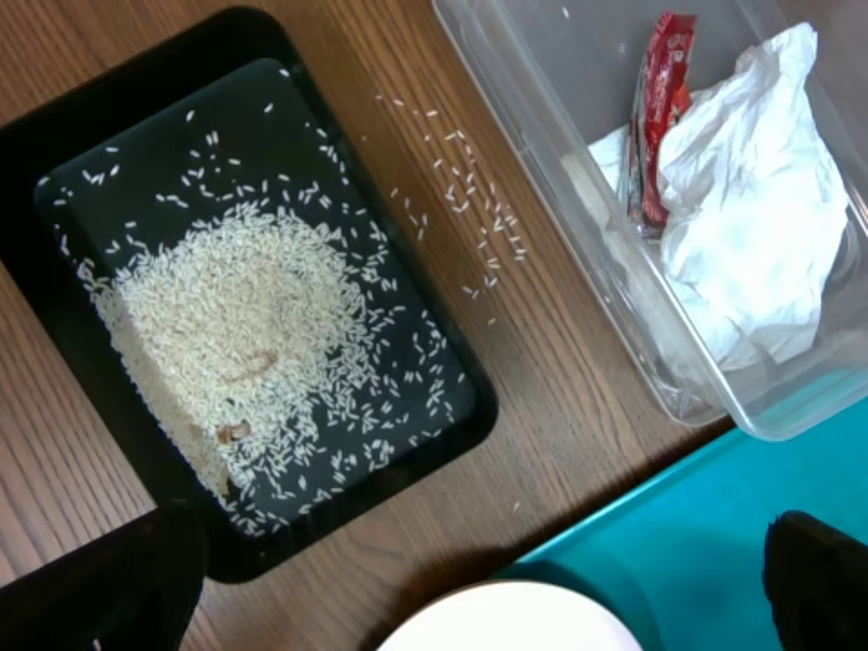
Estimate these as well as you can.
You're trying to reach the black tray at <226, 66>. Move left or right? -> left
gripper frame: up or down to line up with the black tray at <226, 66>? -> up
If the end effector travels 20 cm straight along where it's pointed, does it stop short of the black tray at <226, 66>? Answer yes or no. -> yes
